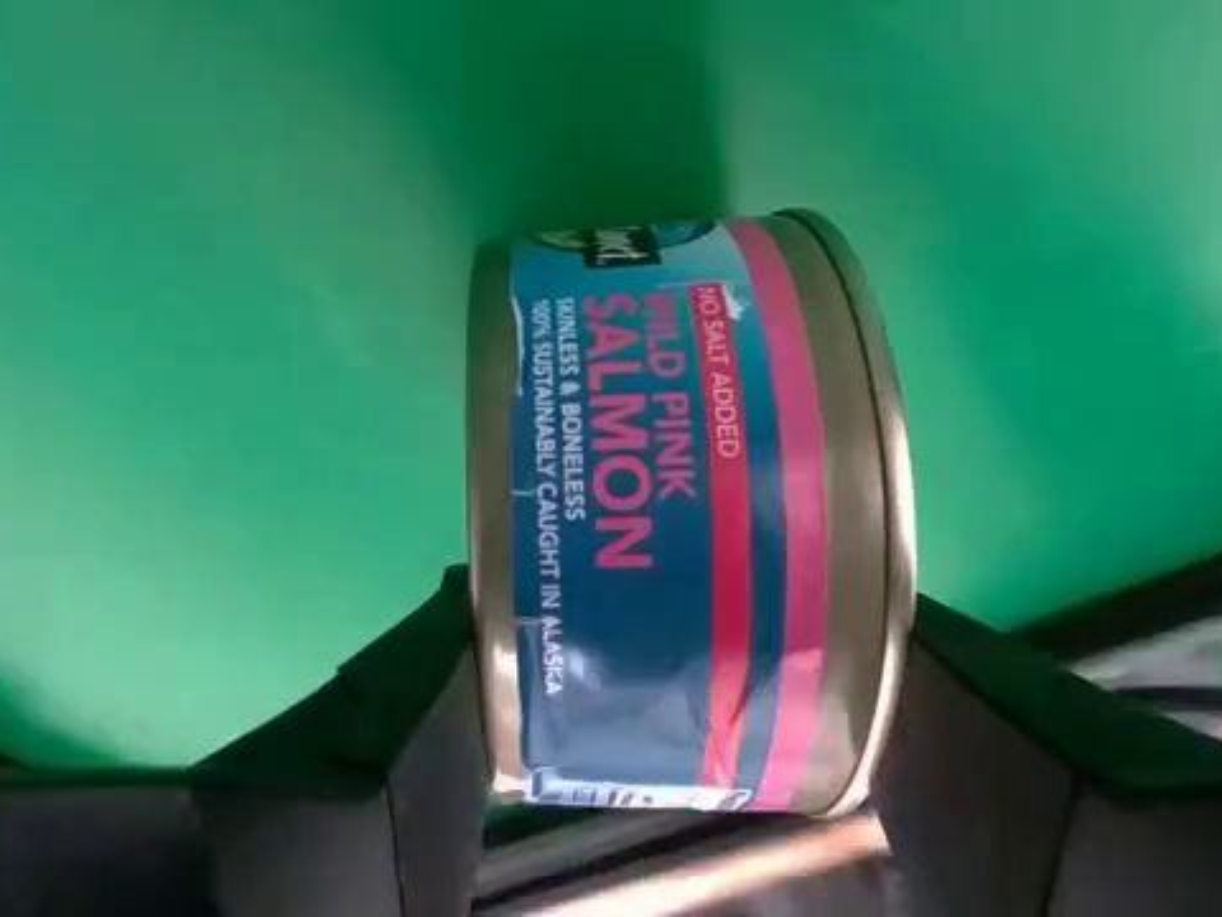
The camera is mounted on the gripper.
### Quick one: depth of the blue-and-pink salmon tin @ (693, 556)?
Somewhere near 7.7cm.

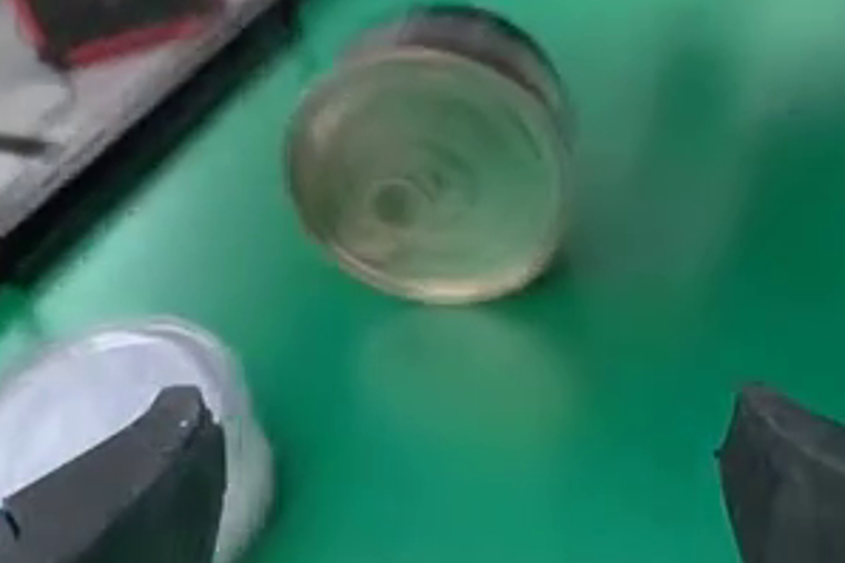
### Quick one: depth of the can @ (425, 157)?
Somewhere near 27.7cm.

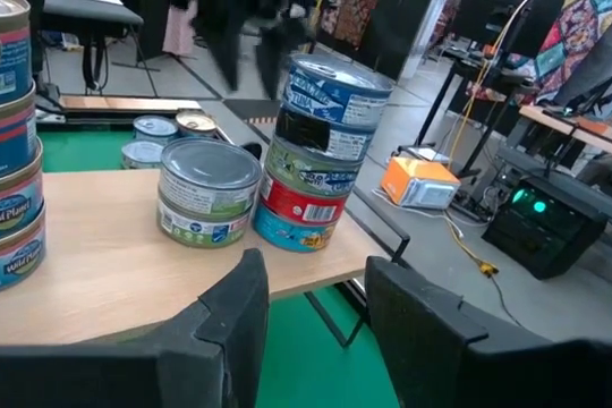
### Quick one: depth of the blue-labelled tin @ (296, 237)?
Somewhere near 33.3cm.

